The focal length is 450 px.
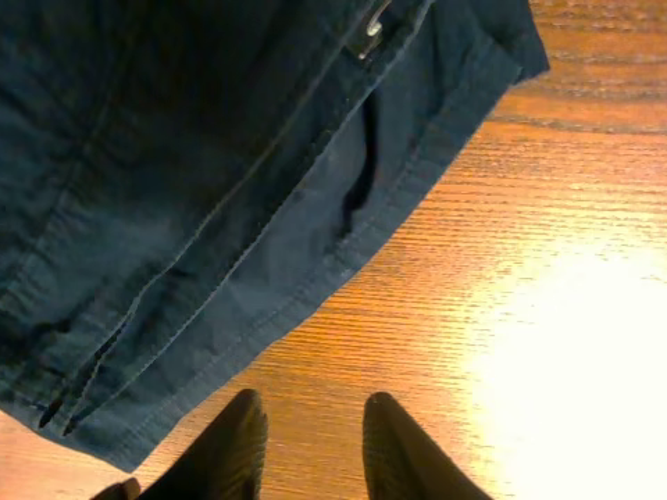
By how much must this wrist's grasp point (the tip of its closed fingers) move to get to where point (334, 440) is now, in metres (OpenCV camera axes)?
(0.005, 0.052, 0.110)

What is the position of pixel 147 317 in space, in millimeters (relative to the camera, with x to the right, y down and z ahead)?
(-71, 26, 169)

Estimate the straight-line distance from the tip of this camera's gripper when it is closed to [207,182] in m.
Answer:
0.088

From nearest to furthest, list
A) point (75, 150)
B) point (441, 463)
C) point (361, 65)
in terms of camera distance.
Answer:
point (441, 463), point (361, 65), point (75, 150)

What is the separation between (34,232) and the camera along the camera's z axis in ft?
0.530

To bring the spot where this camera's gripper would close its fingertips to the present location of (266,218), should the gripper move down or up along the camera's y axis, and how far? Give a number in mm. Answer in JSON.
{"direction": "up", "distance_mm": 45}

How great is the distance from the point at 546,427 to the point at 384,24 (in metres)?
0.169

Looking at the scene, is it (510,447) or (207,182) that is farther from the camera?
(510,447)

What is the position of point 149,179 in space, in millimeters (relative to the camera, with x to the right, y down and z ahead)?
(-63, -24, 152)

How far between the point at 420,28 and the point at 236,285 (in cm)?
10.3

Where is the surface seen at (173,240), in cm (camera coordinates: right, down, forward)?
(-5.7, -0.3, 15.6)

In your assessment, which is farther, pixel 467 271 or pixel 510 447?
pixel 510 447

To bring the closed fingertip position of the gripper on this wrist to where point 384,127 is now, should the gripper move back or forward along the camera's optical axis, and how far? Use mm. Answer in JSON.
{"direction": "forward", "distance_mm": 45}

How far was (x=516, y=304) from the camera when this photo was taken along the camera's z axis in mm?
172

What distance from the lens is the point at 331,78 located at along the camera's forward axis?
0.135m

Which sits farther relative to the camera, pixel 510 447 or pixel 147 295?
pixel 510 447

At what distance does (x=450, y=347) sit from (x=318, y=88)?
0.365 ft

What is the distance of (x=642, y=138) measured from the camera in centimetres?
14.7

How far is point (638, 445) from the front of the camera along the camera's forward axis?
0.190 meters

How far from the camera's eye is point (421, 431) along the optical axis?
73 millimetres

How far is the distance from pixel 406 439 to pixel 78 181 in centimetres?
14.3

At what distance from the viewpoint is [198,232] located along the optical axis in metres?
0.155

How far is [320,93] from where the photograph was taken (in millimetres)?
137

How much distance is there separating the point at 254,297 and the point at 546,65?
12.3 cm

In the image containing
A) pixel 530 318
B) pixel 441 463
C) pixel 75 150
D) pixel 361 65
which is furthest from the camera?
pixel 530 318

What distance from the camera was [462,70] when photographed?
0.136 metres

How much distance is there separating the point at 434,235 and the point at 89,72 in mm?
131
